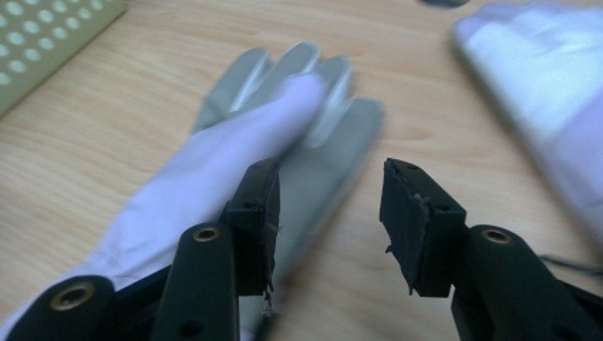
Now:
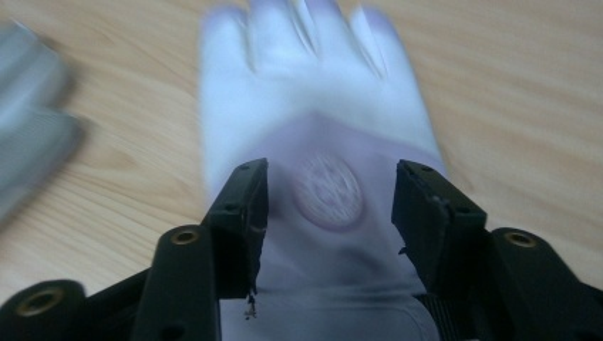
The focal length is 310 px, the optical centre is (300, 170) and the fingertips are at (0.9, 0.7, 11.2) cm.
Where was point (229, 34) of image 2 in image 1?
[499, 31]
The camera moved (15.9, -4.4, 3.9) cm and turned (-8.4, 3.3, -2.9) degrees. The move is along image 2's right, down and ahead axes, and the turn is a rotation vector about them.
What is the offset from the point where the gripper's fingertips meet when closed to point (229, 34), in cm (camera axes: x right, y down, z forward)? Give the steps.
In image 1: (499, 31)
Lens distortion: small
With the camera's turn undone = (499, 31) rotated by (8.4, -3.3, 2.9) degrees = (497, -11)
Disparity in x = 497 − 229 = 268 px
Pixels from centre = 497 − 300 = 197 px
Depth = (focal length × move right − pixels from centre × move ahead) ÷ disparity = (310 × 15.9 − 197 × 3.9) ÷ 268 = (4929 − 768.3) ÷ 268 = 4160.7 ÷ 268 = 15.5 cm
Right of the camera = (x − centre x) × depth ÷ focal length = (229 − 300) × 15.5 ÷ 310 = -3.5 cm
Down from the camera = (y − centre y) × depth ÷ focal length = (34 − 170) × 15.5 ÷ 310 = -6.8 cm
From the fingertips = (right, down, depth) − fingertips = (-3.5, -6.8, 15.5) − (0.9, 0.7, 11.2) = (-4.4, -7.5, 4.3) cm
Is that point where the fingertips would close? no
